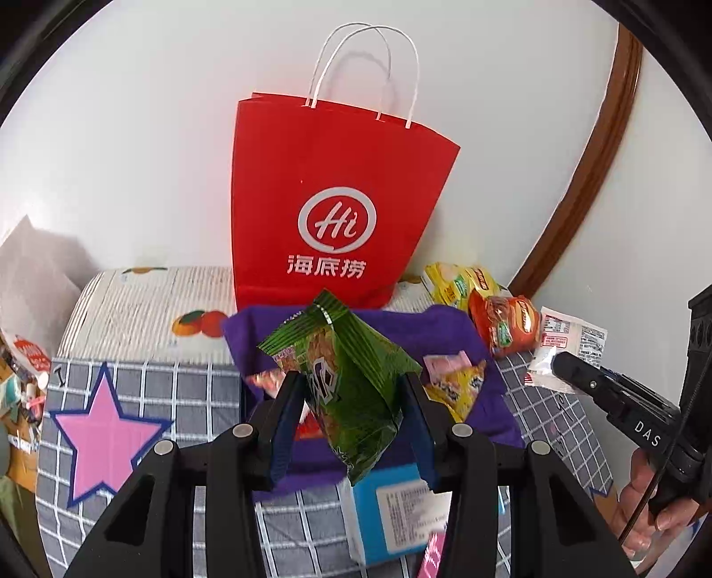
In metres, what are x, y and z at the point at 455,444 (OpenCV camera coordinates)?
(0.031, 0.040, 0.070)

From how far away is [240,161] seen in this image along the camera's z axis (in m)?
0.207

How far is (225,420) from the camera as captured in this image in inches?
9.93

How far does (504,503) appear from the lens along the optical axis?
9.58 inches

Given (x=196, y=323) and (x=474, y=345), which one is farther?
(x=474, y=345)

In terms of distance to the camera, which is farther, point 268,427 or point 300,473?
point 300,473

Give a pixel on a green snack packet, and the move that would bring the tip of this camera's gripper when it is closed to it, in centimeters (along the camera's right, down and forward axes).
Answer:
[352,378], offset (0.1, -0.9, -3.3)

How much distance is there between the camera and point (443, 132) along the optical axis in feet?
1.105

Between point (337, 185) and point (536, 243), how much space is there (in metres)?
0.610

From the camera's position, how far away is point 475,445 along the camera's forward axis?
0.067m

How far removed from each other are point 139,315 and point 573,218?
897 millimetres

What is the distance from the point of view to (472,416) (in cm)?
33.1

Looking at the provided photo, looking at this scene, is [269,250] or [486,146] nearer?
[269,250]

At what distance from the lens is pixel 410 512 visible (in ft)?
0.602

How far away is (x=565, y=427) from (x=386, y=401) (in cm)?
48.0

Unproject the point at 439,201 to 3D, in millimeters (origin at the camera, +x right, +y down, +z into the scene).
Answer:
(154, -188, 434)

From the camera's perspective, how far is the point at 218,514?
4.3 cm

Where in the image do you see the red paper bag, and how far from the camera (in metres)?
(329, 209), 0.268 metres

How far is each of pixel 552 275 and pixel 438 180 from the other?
1.802ft
